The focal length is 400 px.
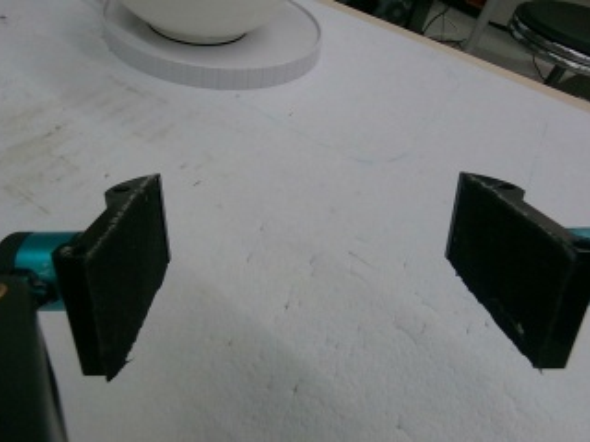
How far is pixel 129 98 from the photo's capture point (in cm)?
23.8

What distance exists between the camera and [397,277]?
18.3cm

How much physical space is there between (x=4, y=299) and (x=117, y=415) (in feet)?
0.259

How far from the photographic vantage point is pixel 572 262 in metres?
0.074

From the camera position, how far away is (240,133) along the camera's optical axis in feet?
0.765

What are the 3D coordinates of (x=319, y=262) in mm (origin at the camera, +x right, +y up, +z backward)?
(11, -19, -180)

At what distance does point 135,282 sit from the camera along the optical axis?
0.088 metres

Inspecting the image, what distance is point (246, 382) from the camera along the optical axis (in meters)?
0.139

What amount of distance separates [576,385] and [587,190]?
0.144 metres

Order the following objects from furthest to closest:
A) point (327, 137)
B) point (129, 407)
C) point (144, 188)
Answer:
point (327, 137), point (129, 407), point (144, 188)

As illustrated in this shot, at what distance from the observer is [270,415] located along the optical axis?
13.3 centimetres

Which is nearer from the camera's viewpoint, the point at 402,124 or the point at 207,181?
the point at 207,181

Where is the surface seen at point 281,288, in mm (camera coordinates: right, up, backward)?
(-6, -28, -167)

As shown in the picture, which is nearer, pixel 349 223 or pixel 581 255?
pixel 581 255

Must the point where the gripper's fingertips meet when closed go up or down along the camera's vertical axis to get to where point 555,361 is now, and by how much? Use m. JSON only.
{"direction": "down", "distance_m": 0.022}

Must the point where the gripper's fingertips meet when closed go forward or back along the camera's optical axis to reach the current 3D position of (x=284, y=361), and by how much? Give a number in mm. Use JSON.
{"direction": "forward", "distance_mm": 34}

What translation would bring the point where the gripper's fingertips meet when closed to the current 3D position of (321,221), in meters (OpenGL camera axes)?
(0.009, 0.006, -0.084)

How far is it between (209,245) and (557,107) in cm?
30.7

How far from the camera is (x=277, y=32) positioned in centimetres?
30.5

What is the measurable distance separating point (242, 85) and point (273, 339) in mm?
178

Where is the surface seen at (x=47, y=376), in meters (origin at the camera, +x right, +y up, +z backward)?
(-0.032, -0.020, -0.051)

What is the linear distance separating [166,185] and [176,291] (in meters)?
0.062

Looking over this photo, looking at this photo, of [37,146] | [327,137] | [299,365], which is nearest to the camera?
[299,365]

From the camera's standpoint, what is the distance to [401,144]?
0.255m

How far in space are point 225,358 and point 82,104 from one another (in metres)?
0.175

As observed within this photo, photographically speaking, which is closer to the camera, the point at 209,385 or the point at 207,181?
the point at 209,385

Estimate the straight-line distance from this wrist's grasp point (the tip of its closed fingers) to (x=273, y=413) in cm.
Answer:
6.3
